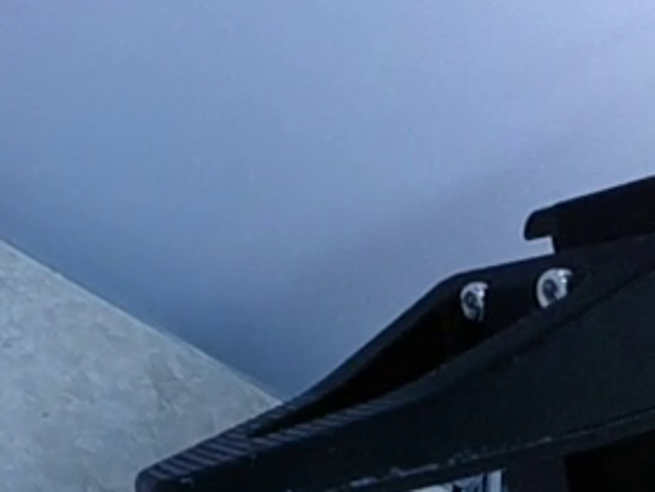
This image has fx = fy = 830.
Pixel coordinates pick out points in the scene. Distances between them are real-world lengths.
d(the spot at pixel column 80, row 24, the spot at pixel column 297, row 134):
9.3 inches
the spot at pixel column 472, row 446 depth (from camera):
3.6 inches
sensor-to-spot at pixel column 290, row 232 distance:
29.6 inches
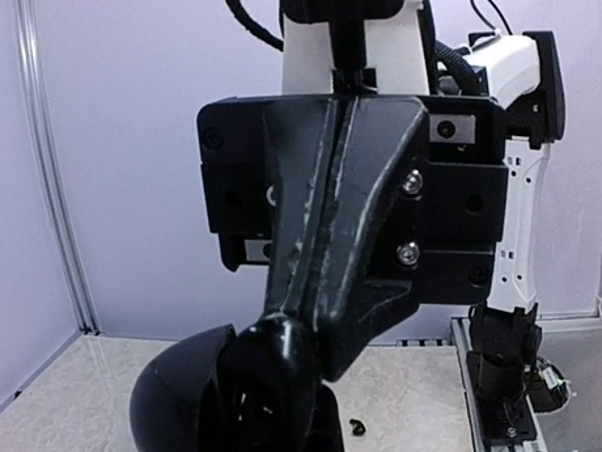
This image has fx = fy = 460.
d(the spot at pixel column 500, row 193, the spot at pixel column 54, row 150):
34.3 inches
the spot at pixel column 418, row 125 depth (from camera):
4.5 inches
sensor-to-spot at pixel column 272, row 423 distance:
2.9 inches
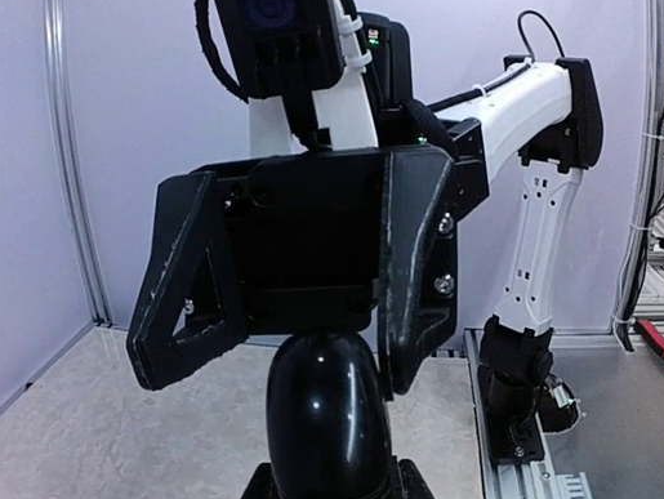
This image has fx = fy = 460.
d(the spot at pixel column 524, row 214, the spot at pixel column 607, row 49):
14.0 inches
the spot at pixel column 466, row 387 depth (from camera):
24.9 inches
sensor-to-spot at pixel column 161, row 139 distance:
29.0 inches
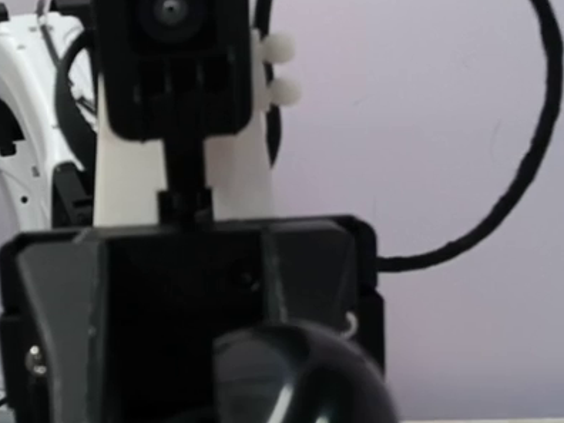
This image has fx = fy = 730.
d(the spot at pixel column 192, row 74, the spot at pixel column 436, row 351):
26.6 inches
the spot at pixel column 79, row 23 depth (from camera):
18.5 inches
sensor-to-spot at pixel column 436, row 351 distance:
30.9 inches
